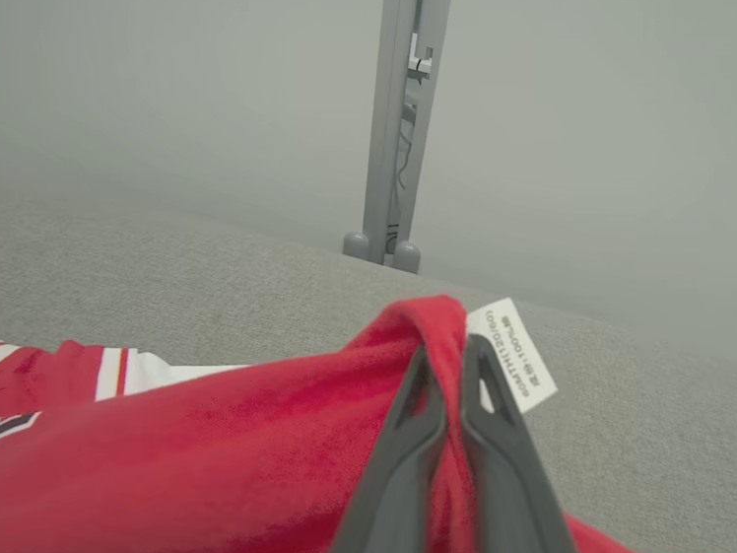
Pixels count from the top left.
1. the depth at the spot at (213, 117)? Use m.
Roughly 0.688 m from the viewpoint.
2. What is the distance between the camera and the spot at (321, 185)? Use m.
The spot at (321, 185) sits about 0.693 m away.
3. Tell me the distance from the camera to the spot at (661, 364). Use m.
I'd say 0.345 m.
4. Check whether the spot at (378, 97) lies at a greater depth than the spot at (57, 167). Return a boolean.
false
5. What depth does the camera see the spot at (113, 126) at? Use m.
0.740 m.
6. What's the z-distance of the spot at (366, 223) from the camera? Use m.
It's roughly 0.704 m from the lens.
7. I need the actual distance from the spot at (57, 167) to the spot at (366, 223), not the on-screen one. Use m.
0.474 m
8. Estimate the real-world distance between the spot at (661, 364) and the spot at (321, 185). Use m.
Around 0.491 m.
